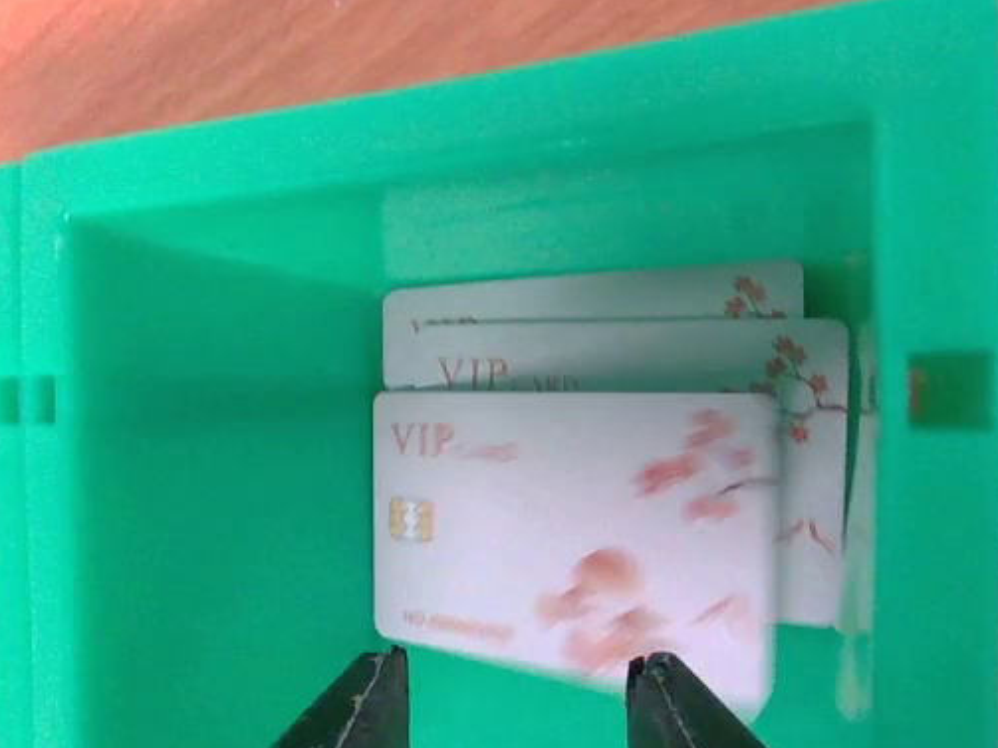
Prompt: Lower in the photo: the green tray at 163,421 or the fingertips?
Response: the fingertips

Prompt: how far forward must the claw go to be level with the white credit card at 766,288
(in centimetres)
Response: 6.4 centimetres

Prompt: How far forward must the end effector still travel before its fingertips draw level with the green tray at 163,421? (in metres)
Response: 0.035 metres

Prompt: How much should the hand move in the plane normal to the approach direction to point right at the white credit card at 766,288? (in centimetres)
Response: right 4.4 centimetres, up 3.2 centimetres

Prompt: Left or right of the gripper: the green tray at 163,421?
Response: left

